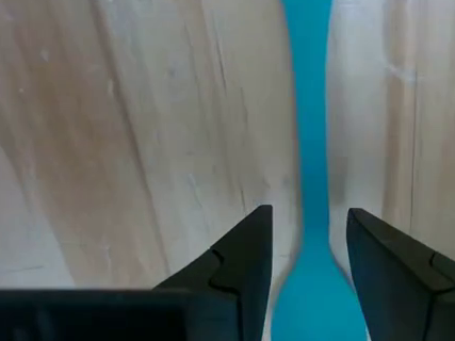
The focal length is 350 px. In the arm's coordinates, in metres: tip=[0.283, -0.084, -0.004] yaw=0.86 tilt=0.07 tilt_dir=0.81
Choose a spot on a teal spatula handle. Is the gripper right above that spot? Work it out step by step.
Teal spatula handle: pixel (307, 129)
Spot straight below the gripper: (308, 207)
Offset right in the image ≈ -0.001 m
Offset up in the image ≈ 0.028 m
Image right, in the arm's axes = (cos(yaw), sin(yaw)) = (cos(0.86), sin(0.86)) = (0.652, 0.758)
Image up, in the arm's axes = (-sin(yaw), cos(yaw)) = (-0.758, 0.652)
Move = offset right * image right + offset up * image up = -0.001 * (0.652, 0.758) + 0.028 * (-0.758, 0.652) = (-0.022, 0.017) m
Goal = tip + move = (0.283, -0.084) + (-0.022, 0.017) = (0.261, -0.067) m
Distance to move = sqrt((-0.022)^2 + 0.017^2) = 0.028 m
Lined up (within 0.02 m)? 0.028 >= 0.02, so no
